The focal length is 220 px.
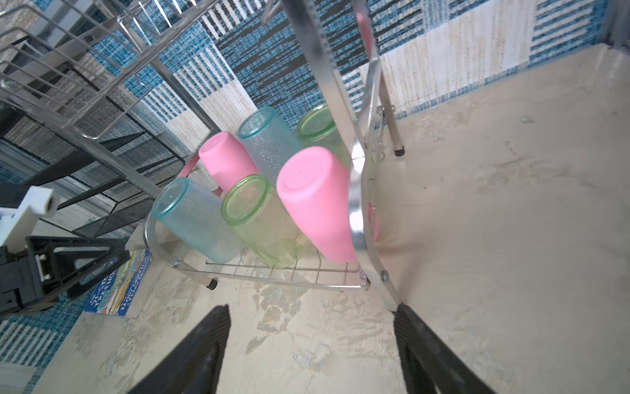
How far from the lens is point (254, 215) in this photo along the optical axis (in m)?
0.223

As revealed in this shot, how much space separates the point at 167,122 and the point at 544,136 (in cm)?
65.6

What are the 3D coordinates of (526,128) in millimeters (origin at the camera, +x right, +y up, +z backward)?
(283, 82, -292)

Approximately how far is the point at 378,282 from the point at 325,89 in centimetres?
14.4

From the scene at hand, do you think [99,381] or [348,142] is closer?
[348,142]

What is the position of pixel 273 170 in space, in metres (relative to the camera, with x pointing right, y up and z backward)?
(-0.053, 0.031, -0.307)

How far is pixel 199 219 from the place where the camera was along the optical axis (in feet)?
0.887

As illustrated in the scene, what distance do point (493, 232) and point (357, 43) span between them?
12.88 inches

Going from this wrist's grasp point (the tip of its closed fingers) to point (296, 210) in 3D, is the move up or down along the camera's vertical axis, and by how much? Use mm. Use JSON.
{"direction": "up", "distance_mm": 37}

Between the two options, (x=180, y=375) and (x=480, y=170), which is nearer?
(x=180, y=375)

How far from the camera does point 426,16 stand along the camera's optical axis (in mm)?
339

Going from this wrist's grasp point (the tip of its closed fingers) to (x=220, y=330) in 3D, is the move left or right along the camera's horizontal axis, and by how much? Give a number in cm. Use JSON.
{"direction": "left", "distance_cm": 3.4}

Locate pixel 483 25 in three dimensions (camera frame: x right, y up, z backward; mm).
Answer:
(263, 244, -340)

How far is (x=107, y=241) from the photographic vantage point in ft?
0.902

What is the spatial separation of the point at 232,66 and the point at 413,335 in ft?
1.511

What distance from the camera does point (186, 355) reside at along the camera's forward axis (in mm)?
66

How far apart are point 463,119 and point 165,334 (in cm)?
59.4

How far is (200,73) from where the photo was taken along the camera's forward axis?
41.9 cm

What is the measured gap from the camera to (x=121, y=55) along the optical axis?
0.400 meters

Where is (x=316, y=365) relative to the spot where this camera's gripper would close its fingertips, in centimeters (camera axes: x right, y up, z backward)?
(0.7, -12.6, -15.0)

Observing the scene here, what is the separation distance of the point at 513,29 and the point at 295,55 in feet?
1.126

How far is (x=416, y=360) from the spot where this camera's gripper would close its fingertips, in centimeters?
4.1

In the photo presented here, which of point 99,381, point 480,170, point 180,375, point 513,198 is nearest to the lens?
point 180,375

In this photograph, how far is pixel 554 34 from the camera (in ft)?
1.113

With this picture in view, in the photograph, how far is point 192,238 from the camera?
0.285 meters

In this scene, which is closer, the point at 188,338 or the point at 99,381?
the point at 188,338

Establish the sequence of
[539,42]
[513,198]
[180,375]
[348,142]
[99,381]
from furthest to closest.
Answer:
1. [99,381]
2. [539,42]
3. [513,198]
4. [348,142]
5. [180,375]
